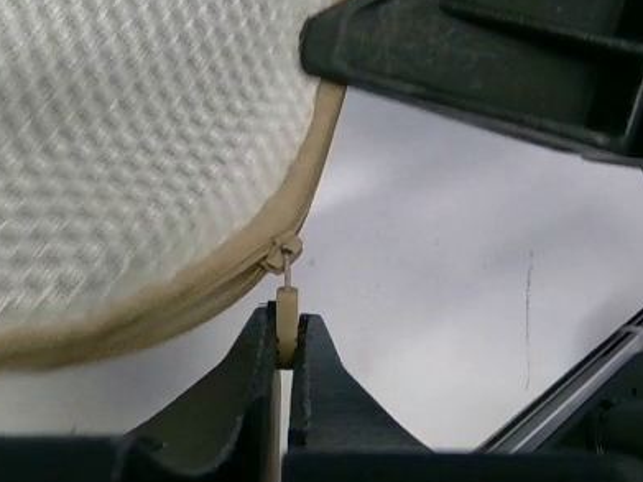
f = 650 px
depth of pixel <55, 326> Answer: 10.8 centimetres.
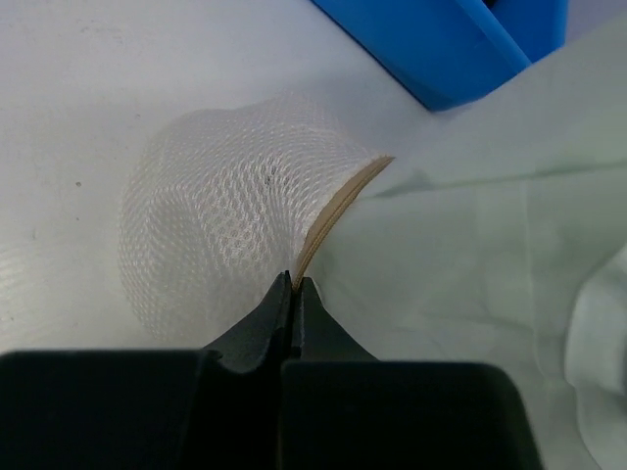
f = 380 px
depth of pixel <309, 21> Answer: 37.5 centimetres.
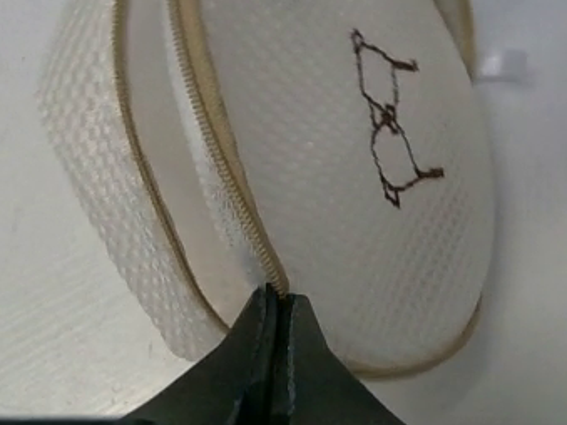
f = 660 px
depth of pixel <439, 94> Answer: 23.2 centimetres.
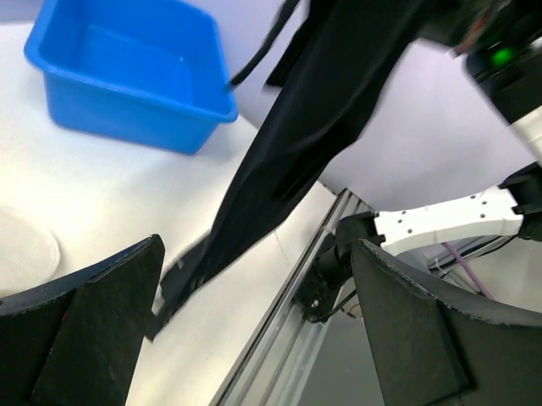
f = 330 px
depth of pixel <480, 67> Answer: 31.3 centimetres.
